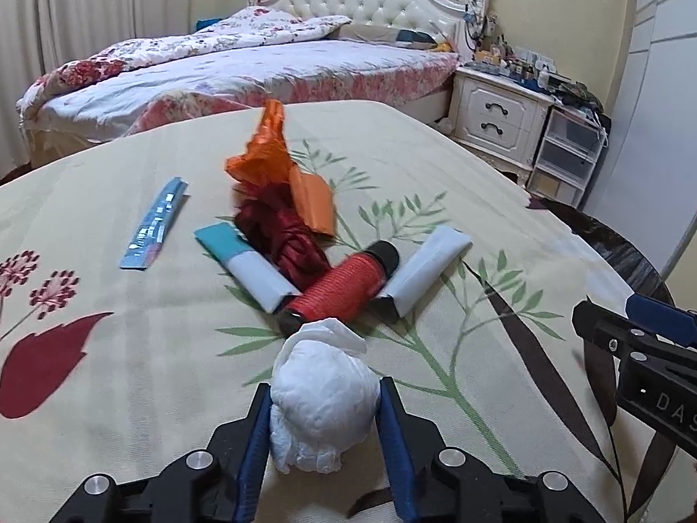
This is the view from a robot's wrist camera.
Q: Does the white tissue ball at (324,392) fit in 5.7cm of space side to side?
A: Yes.
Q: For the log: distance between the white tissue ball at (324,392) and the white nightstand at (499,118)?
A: 193.6cm.
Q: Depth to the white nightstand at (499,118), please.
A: 148.3cm.
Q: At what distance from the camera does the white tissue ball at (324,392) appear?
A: 9.8cm.
